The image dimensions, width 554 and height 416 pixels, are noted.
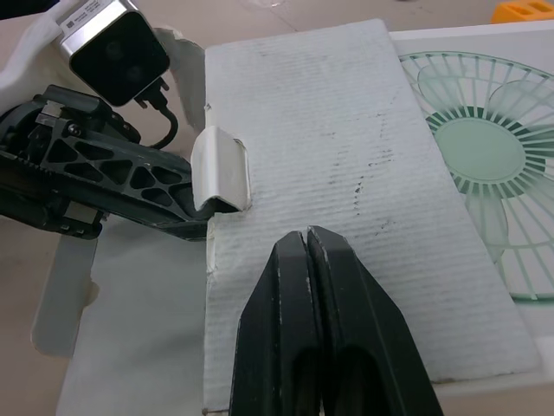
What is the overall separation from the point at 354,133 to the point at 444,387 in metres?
0.085

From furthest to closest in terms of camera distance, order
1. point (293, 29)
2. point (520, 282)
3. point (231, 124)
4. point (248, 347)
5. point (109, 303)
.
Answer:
1. point (293, 29)
2. point (109, 303)
3. point (231, 124)
4. point (520, 282)
5. point (248, 347)

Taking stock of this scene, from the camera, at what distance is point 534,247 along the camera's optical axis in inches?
3.96

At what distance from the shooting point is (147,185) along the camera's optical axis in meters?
0.130

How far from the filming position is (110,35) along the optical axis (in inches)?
5.92

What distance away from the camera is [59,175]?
0.130 metres

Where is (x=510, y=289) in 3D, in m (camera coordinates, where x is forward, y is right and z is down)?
(0.093, 0.065, 0.022)

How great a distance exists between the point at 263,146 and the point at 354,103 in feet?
0.131

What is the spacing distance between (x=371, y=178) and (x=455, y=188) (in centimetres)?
2.7

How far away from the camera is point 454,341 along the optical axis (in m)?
0.085

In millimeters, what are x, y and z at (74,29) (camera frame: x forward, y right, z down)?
(148, -89, -80)

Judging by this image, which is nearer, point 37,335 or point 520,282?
point 520,282

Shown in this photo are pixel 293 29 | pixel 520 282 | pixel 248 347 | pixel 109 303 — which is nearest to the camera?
pixel 248 347

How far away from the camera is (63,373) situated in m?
0.156

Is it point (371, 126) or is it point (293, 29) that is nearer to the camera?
point (371, 126)

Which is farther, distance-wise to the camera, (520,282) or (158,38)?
(158,38)

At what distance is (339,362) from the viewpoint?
5.9 cm

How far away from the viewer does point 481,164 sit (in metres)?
0.120

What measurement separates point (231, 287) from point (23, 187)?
0.095 m

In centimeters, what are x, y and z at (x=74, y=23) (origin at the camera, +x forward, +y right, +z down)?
(14.9, -9.0, -8.3)

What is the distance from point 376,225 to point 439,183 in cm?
2.8

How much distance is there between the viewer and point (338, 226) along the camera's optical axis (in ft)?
0.350

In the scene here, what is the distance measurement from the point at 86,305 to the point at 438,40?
0.219m
